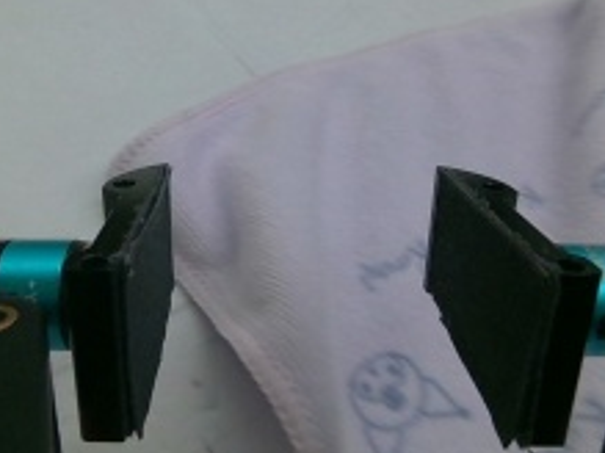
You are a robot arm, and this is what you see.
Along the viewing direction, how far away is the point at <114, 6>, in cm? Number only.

21.7

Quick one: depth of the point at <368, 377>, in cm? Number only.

15.6

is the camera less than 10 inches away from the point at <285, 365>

Yes

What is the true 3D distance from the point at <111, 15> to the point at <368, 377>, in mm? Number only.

157

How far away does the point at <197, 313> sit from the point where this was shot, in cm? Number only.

15.3

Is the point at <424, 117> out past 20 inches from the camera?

No

